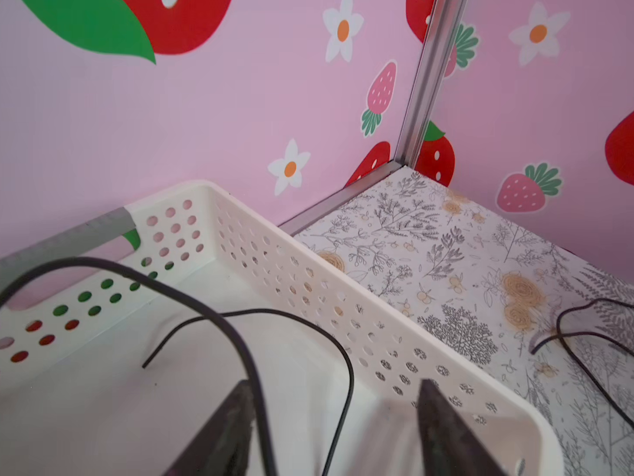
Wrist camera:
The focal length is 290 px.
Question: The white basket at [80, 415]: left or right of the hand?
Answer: left

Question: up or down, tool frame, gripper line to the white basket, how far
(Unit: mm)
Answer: down 99 mm

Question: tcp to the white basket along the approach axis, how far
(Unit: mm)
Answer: 59 mm

